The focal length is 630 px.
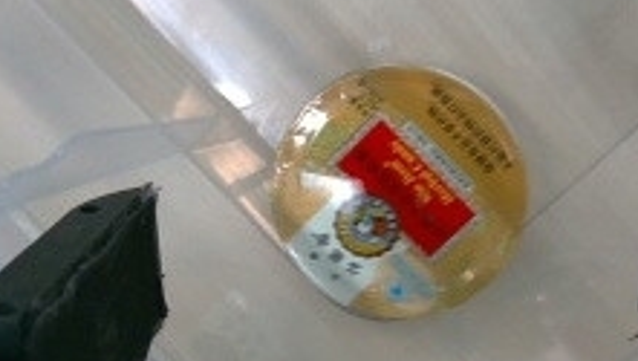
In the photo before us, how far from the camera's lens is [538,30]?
18.4cm

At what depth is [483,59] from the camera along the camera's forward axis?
187mm

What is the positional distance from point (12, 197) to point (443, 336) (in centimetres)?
14.8

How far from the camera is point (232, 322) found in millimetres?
208

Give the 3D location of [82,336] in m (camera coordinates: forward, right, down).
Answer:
(0.074, -0.027, 0.018)

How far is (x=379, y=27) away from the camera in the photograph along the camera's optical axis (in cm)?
18.9

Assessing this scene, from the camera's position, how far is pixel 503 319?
19.8 cm

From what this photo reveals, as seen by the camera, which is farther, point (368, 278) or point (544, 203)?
point (544, 203)

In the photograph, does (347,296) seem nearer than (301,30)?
Yes

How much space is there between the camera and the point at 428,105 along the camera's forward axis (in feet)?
0.531

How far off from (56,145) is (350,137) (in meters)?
0.102

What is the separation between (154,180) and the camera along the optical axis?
20.4cm

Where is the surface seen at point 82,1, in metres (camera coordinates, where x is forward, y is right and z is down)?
(0.199, -0.074, -0.056)

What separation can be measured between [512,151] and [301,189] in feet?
0.185

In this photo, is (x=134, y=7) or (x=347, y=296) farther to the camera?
(x=134, y=7)

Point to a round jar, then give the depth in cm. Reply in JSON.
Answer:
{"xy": [396, 186], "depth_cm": 16.5}

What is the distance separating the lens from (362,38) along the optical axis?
191 millimetres

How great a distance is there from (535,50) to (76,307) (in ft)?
0.510
